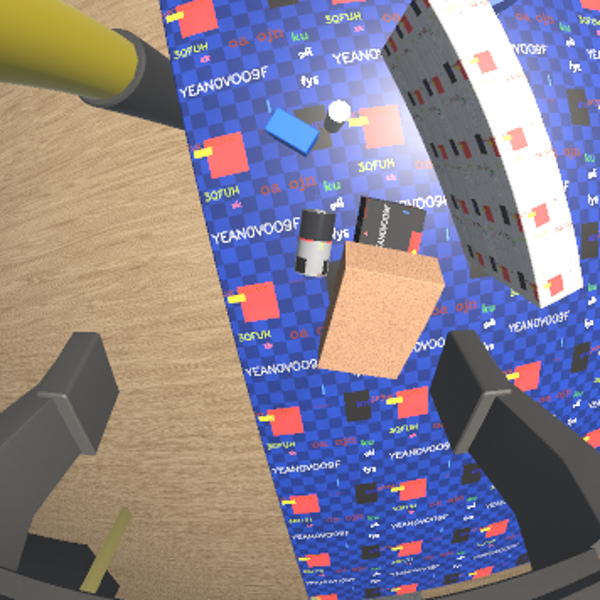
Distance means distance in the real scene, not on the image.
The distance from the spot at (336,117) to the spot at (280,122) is 4.2cm.
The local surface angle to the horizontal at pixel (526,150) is 0°.
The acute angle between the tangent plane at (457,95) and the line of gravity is 0°.
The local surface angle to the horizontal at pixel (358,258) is 66°.
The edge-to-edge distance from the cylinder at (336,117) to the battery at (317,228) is 7.7cm.
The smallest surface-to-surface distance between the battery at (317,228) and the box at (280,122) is 5.0cm.
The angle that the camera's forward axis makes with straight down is 19°.
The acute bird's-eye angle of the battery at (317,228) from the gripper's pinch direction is 83°.
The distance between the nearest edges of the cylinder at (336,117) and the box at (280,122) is 1.4cm.
